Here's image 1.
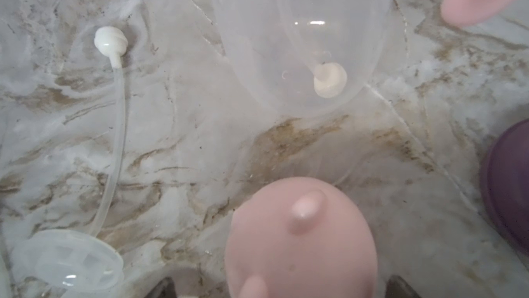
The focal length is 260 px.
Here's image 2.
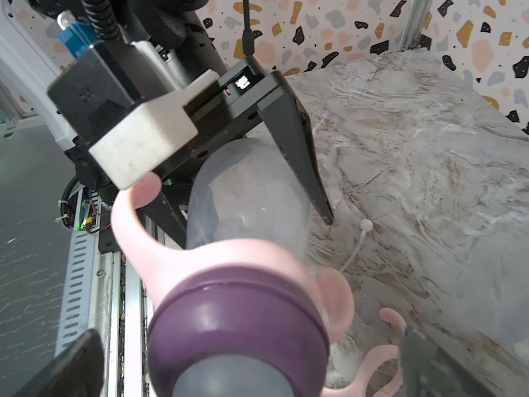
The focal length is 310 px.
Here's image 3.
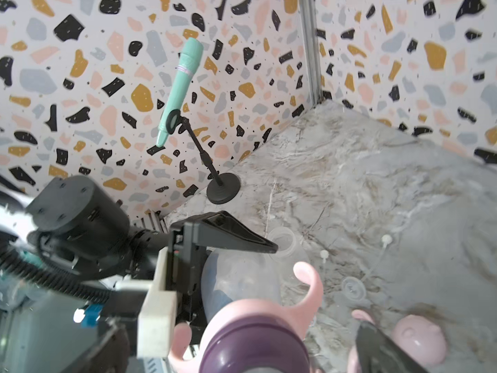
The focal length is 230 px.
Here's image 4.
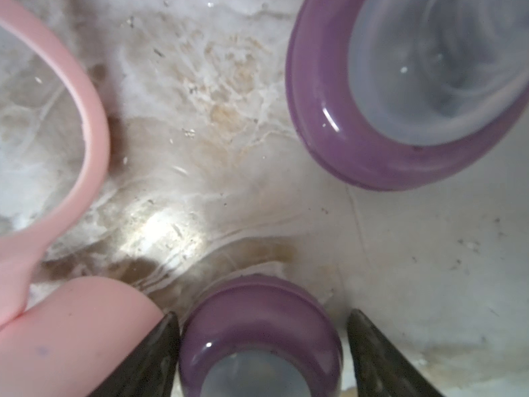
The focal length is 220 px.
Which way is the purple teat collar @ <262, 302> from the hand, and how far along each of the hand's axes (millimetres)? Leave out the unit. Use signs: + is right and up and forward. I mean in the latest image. [-2, 21, -8]
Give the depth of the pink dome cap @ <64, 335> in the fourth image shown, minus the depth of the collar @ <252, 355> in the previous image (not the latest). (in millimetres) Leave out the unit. -41
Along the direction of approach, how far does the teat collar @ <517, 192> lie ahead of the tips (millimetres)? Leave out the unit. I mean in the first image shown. 32
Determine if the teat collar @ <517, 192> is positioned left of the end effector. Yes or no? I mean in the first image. no
